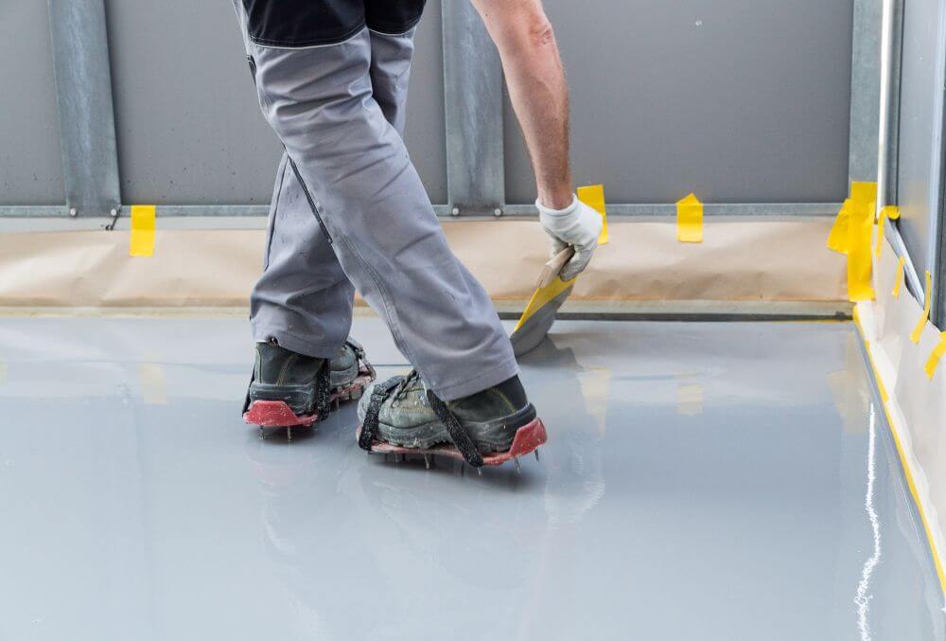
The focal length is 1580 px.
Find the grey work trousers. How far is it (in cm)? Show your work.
Position in the image: (363, 218)
Endpoints: (238, 5), (446, 400)
Size in the image = √((446 - 238)² + (400 - 5)²) = 446 px
True size ≈ 68.7 cm
Distance = focal length × true size / size in the image = 1580 × 68.7 / 446 = 243.4 cm
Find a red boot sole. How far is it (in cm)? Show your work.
Position in the image: (515, 451)
Endpoints: (356, 437), (547, 439)
Size in the image = √((547 - 356)² + (439 - 437)²) = 191 px
True size ≈ 30.0 cm
Distance = focal length × true size / size in the image = 1580 × 30.0 / 191 = 248.2 cm
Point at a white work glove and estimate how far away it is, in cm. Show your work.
Position in the image: (571, 233)
Endpoints: (565, 208), (582, 271)
Size in the image = √((582 - 565)² + (271 - 208)²) = 65 px
True size ≈ 12.3 cm
Distance = focal length × true size / size in the image = 1580 × 12.3 / 65 = 299.0 cm
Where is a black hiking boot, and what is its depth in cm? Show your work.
Position in the image: (450, 422)
Endpoints: (359, 417), (543, 428)
Size in the image = √((543 - 359)² + (428 - 417)²) = 184 px
True size ≈ 29.1 cm
Distance = focal length × true size / size in the image = 1580 × 29.1 / 184 = 249.9 cm
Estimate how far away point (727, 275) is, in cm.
357.6
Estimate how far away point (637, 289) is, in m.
3.612
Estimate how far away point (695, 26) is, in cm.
354.6
